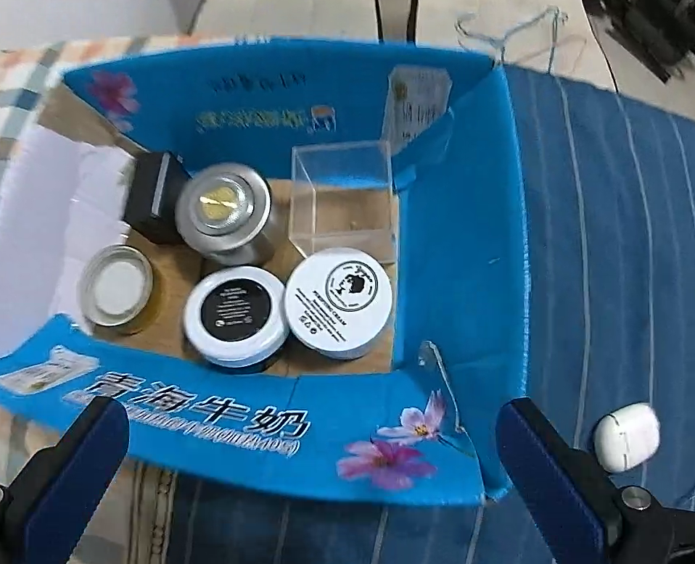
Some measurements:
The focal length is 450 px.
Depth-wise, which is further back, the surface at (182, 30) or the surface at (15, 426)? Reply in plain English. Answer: The surface at (182, 30) is more distant.
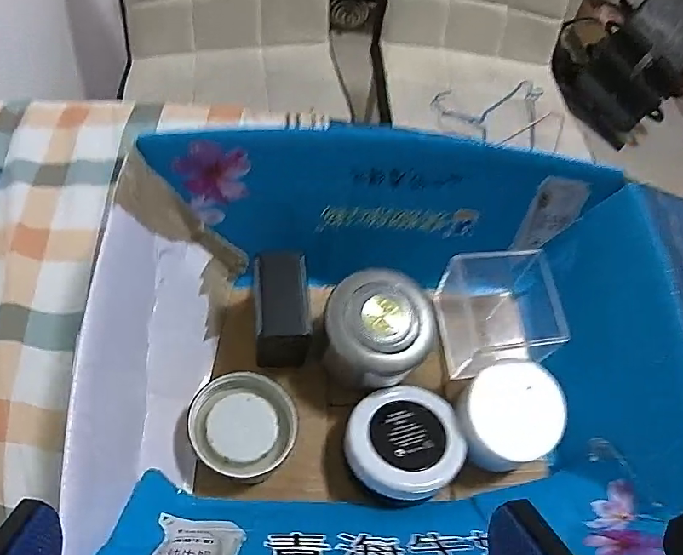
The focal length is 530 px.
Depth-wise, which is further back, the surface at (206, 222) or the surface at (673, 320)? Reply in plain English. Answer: The surface at (206, 222) is more distant.
